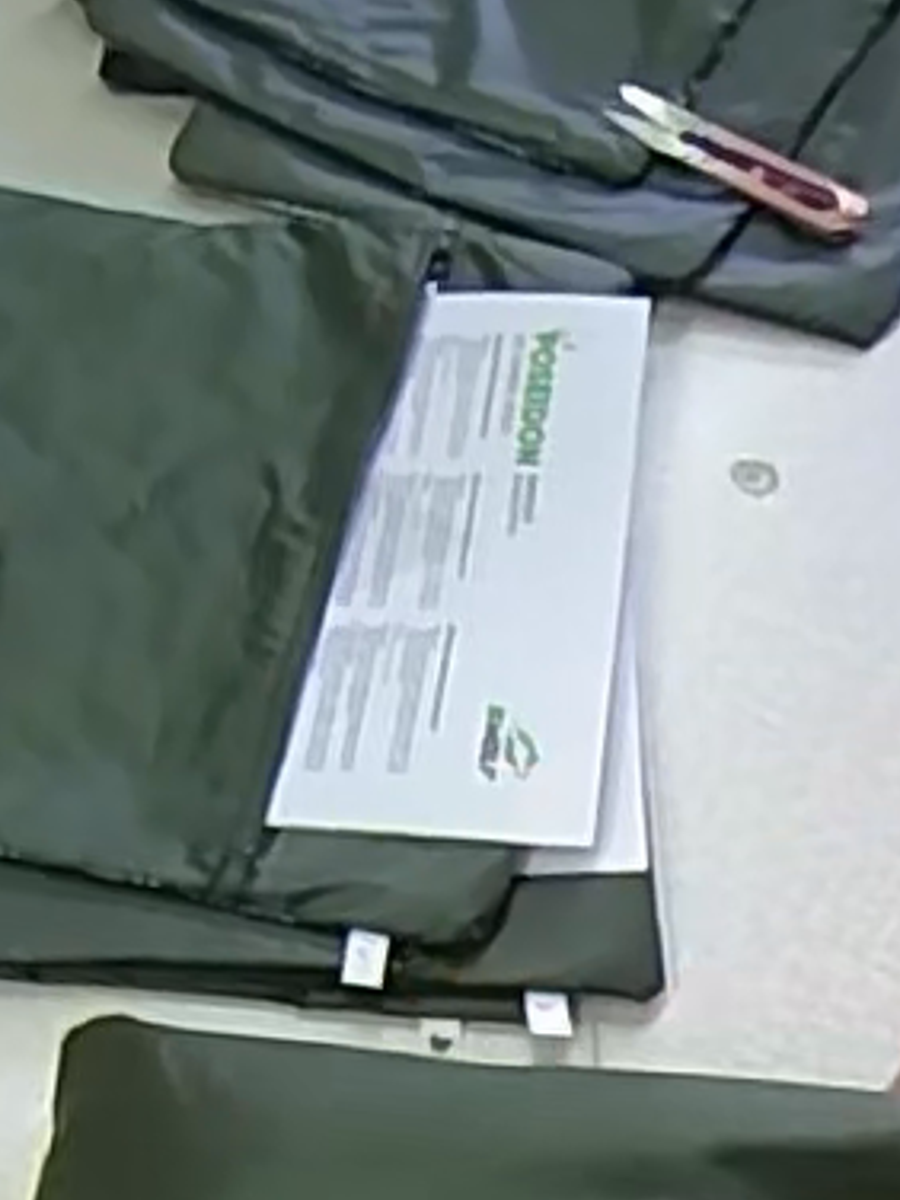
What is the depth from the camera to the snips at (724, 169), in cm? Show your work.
Edge pixels: (613, 103), (862, 227)
Physical size parallel to the image plane ≈ 9.8 cm
Size in the image = √((862 - 613)² + (227 - 103)²) = 278 px
Focal length ≈ 1880 px
Depth = focal length × physical size / size in the image = 1880 × 9.8 / 278 = 66.3 cm
